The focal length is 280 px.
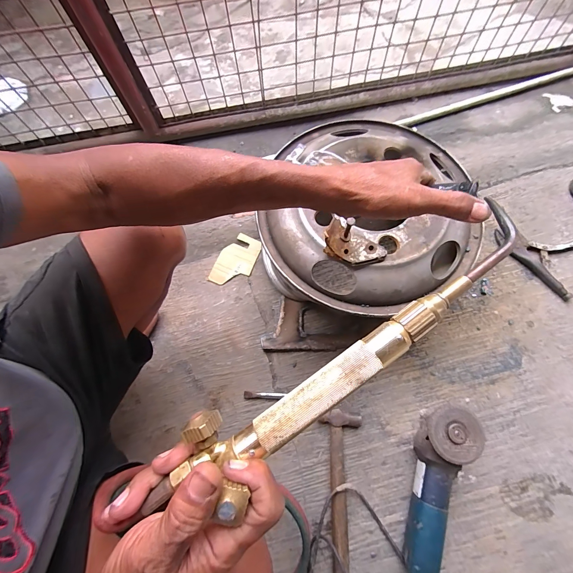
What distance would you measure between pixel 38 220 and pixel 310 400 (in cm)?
26.4

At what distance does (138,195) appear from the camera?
0.26m

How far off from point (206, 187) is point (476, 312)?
0.67 metres

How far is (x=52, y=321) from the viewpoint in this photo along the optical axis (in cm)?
36.4

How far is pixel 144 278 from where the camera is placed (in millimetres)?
388

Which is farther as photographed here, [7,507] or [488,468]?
[488,468]

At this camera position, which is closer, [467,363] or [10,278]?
[467,363]

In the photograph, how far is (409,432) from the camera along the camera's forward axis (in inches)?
22.84

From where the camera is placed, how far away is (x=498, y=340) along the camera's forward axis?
63.3 centimetres

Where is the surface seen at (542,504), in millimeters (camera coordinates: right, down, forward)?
(483, 412, 532)

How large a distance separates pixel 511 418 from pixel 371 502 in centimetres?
33.4

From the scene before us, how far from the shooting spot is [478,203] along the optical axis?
25.7 cm

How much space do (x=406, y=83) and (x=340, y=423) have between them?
3.177ft

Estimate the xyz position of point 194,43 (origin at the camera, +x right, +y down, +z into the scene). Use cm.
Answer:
(-32.6, -86.2, 99.8)

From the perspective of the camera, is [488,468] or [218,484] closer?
[218,484]

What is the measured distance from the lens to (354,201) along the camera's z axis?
0.26 metres

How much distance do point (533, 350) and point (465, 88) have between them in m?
0.82

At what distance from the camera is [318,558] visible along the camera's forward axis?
517 millimetres

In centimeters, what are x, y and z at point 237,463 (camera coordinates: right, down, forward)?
(-3.2, 11.7, 18.6)

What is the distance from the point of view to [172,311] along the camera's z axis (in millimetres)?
693

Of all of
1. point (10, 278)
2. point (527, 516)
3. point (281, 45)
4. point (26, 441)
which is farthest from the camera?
point (281, 45)

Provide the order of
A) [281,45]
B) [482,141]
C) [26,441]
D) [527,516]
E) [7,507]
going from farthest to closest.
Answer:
[281,45] > [482,141] > [527,516] > [26,441] > [7,507]

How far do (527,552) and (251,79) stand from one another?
1.35 m
